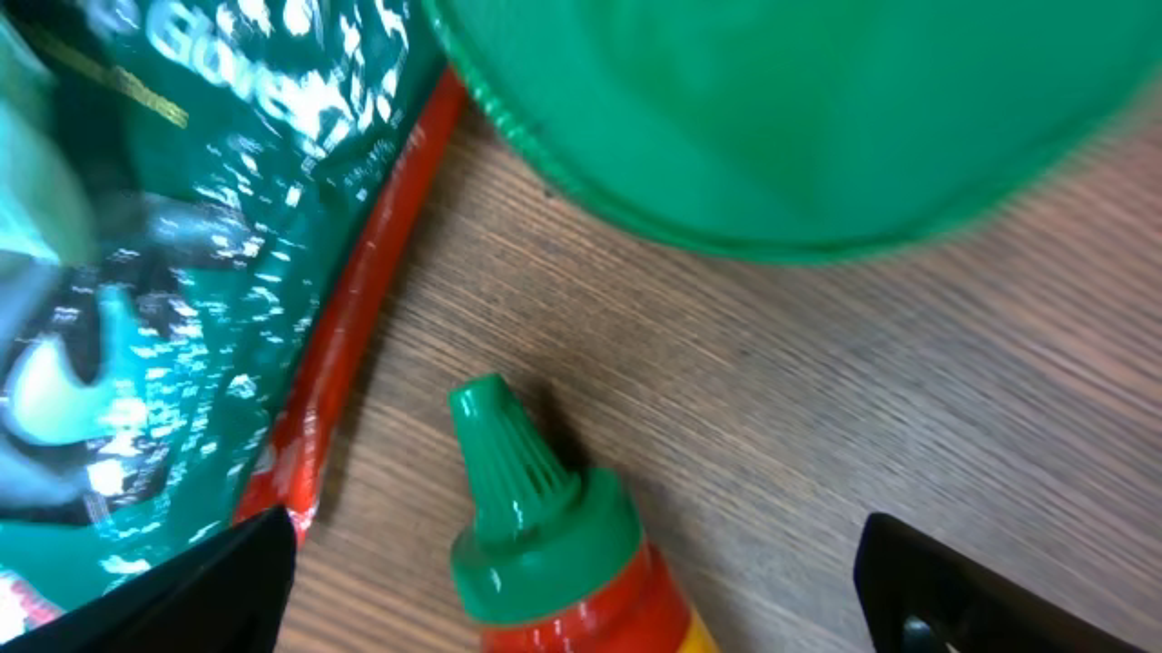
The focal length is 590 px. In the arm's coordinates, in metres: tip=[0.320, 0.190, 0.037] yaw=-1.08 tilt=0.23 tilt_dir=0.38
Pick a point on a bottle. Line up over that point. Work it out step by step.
Bottle: pixel (567, 588)
Going straight down, the gripper lands at: (572, 482)
Error right in the image ≈ -0.001 m
Error up in the image ≈ -0.015 m
Image right, in the arm's axes = (cos(yaw), sin(yaw)) = (cos(-1.08), sin(-1.08)) = (0.471, -0.882)
Image up, in the arm's axes = (-sin(yaw), cos(yaw)) = (0.882, 0.471)
Move = error right × image right + error up × image up = -0.001 × (0.471, -0.882) + (-0.015) × (0.882, 0.471) = (-0.014, -0.006) m
New position = tip + move = (0.320, 0.190) + (-0.014, -0.006) = (0.306, 0.184) m
Length of the move = √((-0.014)² + (-0.006)²) = 0.015 m
Lined up already (within 0.02 m)? 0.015 < 0.02, so yes
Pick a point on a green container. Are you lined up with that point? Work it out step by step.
Green container: pixel (772, 129)
Going straight down, the gripper lands at: (572, 482)
Error right in the image ≈ 0.044 m
Error up in the image ≈ 0.069 m
Image right, in the arm's axes = (cos(yaw), sin(yaw)) = (cos(-1.08), sin(-1.08)) = (0.471, -0.882)
Image up, in the arm's axes = (-sin(yaw), cos(yaw)) = (0.882, 0.471)
Move = error right × image right + error up × image up = 0.044 × (0.471, -0.882) + 0.069 × (0.882, 0.471) = (0.082, -0.006) m
New position = tip + move = (0.320, 0.190) + (0.082, -0.006) = (0.402, 0.184) m
Length of the move = √(0.082² + (-0.006)²) = 0.082 m
Lined up (within 0.02 m)? 0.082 ≥ 0.02, so no
